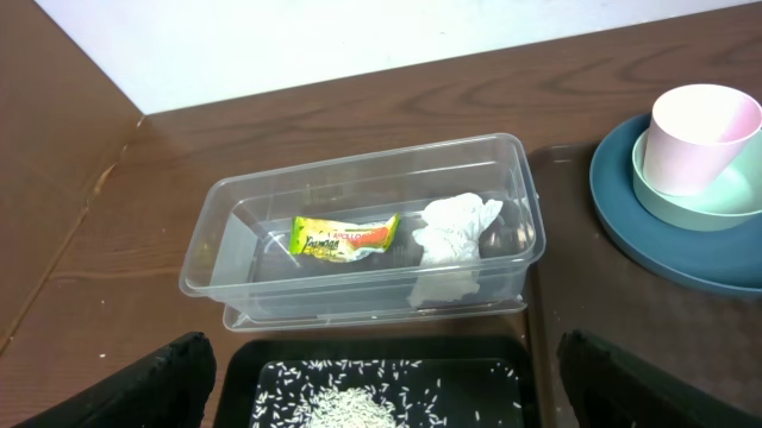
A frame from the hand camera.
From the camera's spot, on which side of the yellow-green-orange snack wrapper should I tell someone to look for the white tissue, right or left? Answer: right
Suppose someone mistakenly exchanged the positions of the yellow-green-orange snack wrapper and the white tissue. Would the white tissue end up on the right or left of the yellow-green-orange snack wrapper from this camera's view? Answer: left
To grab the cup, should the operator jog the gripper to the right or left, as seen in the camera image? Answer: right
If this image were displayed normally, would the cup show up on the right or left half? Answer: right
